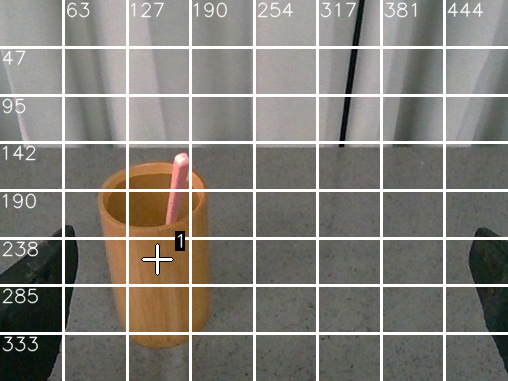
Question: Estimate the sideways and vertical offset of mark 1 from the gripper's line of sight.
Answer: That's 5.8 centimetres to the left and 18.0 centimetres down.

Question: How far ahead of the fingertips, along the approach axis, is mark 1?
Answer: Looks like 17.4 centimetres.

